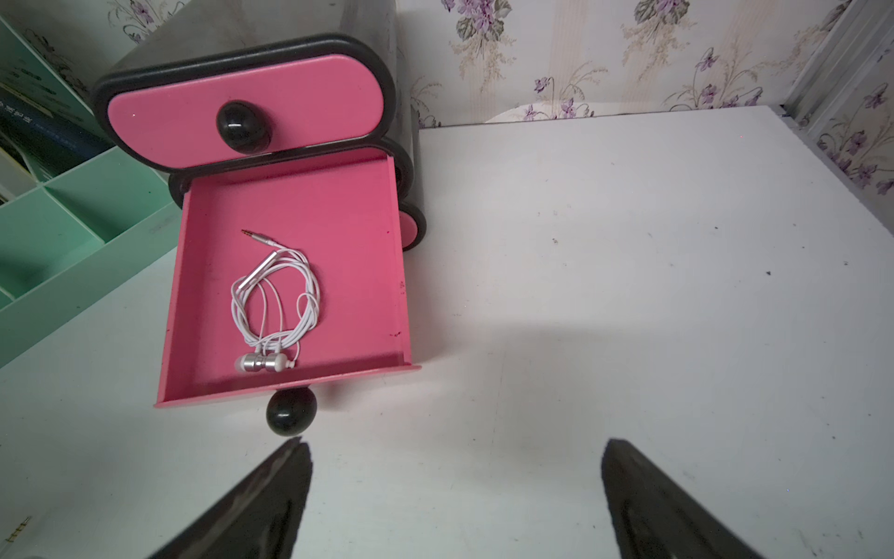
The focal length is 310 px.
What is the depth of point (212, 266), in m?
0.259
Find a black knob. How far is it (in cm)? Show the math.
Location: (243, 129)
Edge pixels: (223, 139), (264, 117)
Apparent size = √((264 - 223)² + (139 - 117)²) = 47 px
True size ≈ 2.9 cm
Distance = focal length · true size / apparent size = 310 · 2.9 / 47 = 19.1 cm
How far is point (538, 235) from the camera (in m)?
0.328
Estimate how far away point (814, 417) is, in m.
0.213
